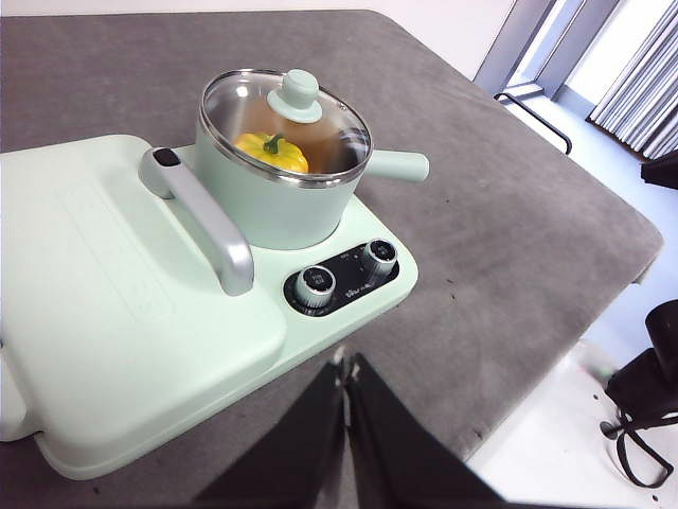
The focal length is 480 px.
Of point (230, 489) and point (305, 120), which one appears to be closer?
point (230, 489)

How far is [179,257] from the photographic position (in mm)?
366

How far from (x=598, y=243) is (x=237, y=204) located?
0.588 meters

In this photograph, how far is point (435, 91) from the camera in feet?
3.024

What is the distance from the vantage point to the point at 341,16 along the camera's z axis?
1020mm

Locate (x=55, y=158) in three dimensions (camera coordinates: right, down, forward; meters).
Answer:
(-0.236, -0.078, 0.392)

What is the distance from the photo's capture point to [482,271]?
61.1 centimetres

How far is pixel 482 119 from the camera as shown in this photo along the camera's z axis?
0.909m

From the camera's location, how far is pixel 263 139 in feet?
1.487

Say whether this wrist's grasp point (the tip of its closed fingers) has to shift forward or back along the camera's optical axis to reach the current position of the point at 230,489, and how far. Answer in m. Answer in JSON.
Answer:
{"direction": "back", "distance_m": 0.054}

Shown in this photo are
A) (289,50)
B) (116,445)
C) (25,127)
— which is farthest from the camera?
(289,50)

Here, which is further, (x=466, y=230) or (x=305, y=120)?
(x=466, y=230)

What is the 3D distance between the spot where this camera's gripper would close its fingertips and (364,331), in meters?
0.367

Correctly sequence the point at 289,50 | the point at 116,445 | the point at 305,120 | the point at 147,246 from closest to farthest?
1. the point at 116,445
2. the point at 147,246
3. the point at 305,120
4. the point at 289,50

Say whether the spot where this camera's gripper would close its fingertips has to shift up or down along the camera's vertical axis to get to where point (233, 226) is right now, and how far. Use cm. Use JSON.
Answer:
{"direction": "up", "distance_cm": 5.1}

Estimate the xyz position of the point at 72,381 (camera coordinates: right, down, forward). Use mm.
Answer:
(-162, 75, 285)

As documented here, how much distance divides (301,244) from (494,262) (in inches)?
11.75

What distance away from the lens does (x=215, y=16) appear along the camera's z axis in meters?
0.834

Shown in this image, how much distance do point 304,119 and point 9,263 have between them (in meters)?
0.240

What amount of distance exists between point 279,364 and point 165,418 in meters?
0.093

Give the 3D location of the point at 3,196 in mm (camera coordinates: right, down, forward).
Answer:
(-251, -43, 353)

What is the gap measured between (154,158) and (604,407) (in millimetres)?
506

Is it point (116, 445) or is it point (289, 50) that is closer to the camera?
point (116, 445)

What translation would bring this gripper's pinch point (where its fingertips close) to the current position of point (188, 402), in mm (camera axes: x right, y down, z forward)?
(-102, 64, 183)

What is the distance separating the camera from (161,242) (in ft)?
1.212

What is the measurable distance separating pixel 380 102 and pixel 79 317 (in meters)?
0.639

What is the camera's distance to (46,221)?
0.351 m
